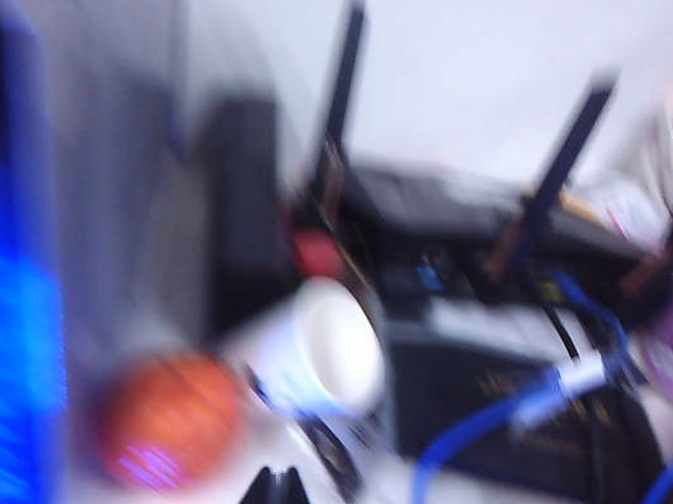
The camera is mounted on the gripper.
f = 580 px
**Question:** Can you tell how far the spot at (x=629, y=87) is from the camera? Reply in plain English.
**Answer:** Roughly 677 mm from the viewpoint.

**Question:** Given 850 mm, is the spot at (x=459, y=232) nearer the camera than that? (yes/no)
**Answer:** Yes.

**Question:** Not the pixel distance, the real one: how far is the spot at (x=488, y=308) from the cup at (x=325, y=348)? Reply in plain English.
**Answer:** About 150 mm.

